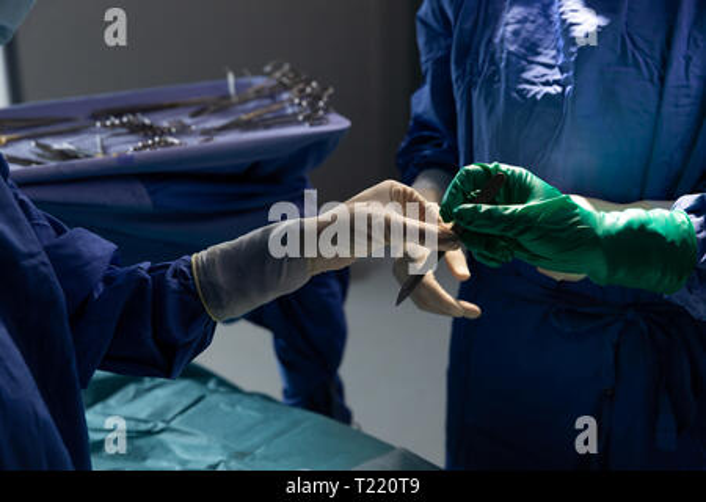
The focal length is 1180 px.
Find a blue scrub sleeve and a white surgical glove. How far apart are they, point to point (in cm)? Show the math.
Blue scrub sleeve: at (123, 303), depth ≈ 106.2 cm
White surgical glove: at (289, 272), depth ≈ 109.1 cm
Difference in the image plane ≈ 15.1 cm
Depth difference = 109.1 - 106.2 = 2.9 cm
Distance = sqrt(difference in the image plane^2 + depth difference^2) = sqrt(15.1^2 + 2.9^2) = 15.4 cm
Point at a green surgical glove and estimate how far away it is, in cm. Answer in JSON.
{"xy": [570, 232], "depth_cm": 105.8}
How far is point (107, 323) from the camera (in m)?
1.05
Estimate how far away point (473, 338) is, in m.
1.36
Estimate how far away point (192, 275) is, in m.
1.10
